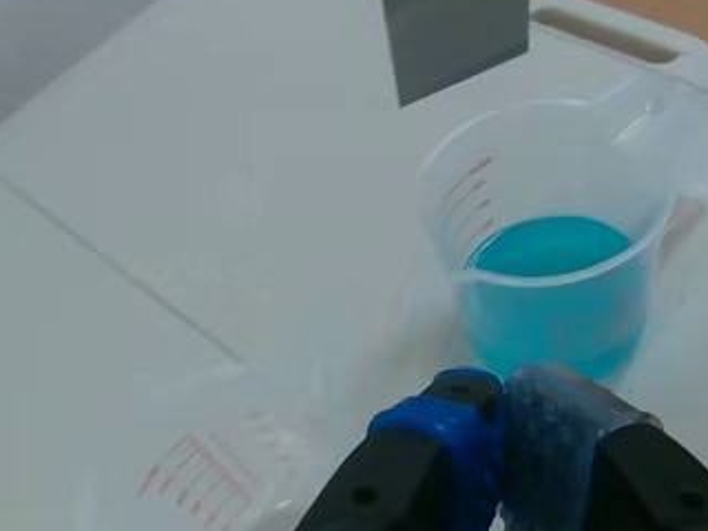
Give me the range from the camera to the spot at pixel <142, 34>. 60.1 centimeters
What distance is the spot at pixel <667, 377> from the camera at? 34.5 centimeters
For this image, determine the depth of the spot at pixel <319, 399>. 38.1 centimeters
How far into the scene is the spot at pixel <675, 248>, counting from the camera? 38.5 centimeters
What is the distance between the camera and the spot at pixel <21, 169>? 54.0 centimeters
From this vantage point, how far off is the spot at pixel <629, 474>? 9.1 centimeters
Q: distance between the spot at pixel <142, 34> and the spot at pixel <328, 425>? 34.0 centimeters
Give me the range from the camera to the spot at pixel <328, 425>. 37.1 centimeters
